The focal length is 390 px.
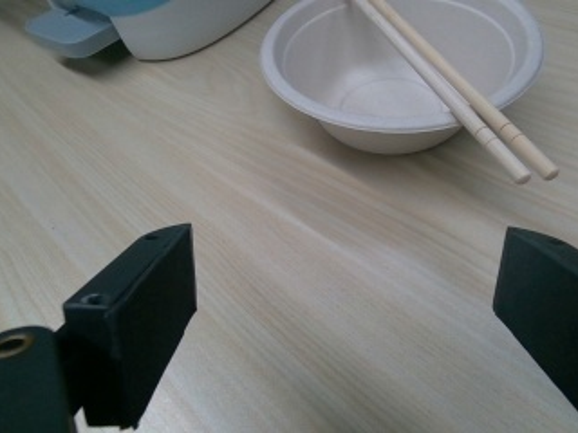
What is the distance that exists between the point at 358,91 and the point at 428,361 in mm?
161

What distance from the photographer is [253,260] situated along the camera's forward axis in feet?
0.578

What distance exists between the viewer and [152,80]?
0.276 m

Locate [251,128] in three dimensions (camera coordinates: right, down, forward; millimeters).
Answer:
(-21, -51, 229)

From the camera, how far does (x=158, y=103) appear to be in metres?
0.259

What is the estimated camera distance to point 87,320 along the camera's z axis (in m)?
0.064

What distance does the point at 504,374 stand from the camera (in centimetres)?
13.3

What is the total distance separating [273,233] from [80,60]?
0.772 feet

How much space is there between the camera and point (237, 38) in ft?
0.960

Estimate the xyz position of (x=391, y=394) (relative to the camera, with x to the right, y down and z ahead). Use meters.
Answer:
(0.036, 0.062, 0.135)

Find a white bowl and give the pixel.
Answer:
(403, 62)

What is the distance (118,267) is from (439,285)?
0.124 meters

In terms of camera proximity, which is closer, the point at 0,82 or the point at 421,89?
the point at 421,89

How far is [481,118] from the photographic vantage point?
0.145 metres

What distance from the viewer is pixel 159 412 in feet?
0.473

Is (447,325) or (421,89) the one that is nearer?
(447,325)

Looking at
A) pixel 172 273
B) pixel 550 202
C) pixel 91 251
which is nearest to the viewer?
pixel 172 273

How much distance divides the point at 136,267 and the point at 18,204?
189mm
